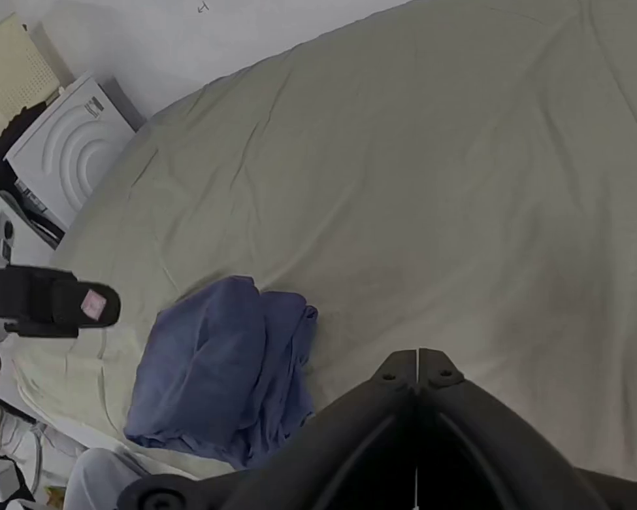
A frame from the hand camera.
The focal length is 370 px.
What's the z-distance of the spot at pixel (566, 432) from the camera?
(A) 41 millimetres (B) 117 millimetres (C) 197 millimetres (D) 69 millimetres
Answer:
(C) 197 millimetres
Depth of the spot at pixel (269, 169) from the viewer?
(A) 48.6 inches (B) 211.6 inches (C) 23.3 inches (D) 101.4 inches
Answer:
(C) 23.3 inches
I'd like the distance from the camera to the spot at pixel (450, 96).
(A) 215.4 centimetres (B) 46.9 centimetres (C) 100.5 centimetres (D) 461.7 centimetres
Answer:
(B) 46.9 centimetres
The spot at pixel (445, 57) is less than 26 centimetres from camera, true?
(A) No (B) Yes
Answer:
(A) No
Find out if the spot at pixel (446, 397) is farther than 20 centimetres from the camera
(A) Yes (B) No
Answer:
(B) No
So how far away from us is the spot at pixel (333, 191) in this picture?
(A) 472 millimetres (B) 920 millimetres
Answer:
(A) 472 millimetres
